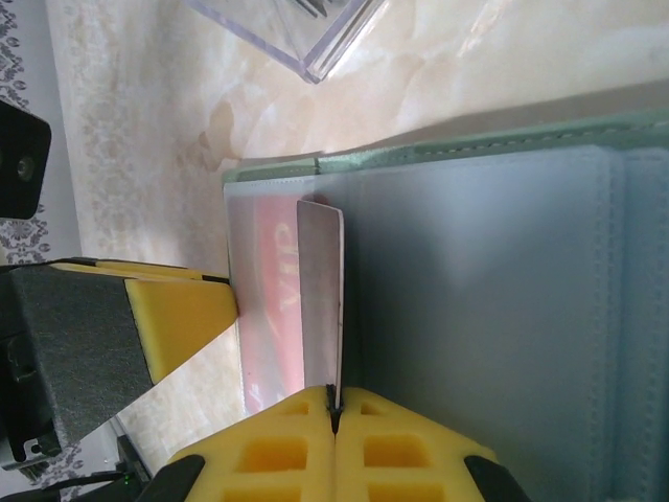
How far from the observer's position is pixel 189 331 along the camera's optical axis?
14.3 cm

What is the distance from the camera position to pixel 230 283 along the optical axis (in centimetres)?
17.5

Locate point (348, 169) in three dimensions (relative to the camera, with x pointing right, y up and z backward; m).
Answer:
(0.004, 0.024, -0.115)

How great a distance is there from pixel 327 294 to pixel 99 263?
122mm

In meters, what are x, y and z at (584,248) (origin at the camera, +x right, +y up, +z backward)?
(0.039, 0.001, -0.063)

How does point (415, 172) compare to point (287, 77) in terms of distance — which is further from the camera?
point (287, 77)

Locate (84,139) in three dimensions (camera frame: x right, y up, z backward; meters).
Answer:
(-0.285, 0.132, -0.464)

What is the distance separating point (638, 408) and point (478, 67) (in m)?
0.068

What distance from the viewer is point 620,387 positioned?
0.066m

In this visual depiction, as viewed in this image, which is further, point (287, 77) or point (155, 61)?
point (155, 61)

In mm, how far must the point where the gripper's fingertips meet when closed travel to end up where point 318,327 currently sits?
26

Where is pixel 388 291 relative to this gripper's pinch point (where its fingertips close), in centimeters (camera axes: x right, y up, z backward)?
(1.3, 2.6, -1.0)

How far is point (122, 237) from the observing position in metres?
0.367

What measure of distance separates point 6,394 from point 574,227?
0.168 metres

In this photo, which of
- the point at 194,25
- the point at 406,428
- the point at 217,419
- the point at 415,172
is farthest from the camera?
the point at 217,419

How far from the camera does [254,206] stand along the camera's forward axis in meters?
0.147

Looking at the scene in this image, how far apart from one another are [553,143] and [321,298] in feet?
0.212

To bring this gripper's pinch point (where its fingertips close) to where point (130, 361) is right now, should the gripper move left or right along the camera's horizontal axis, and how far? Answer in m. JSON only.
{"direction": "left", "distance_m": 0.067}

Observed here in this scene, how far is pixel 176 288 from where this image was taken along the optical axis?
142mm

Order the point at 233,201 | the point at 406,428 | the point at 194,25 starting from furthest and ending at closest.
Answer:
the point at 194,25, the point at 233,201, the point at 406,428

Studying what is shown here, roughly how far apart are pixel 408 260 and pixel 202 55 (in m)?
0.149

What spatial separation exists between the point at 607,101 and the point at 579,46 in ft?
0.035

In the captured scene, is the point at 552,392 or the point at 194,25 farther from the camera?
the point at 194,25

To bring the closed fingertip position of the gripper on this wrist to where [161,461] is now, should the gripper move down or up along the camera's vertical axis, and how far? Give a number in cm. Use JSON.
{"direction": "down", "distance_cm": 14.8}

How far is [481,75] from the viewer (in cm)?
8.2

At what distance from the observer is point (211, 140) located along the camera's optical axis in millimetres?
189

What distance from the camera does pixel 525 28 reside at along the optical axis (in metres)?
0.074
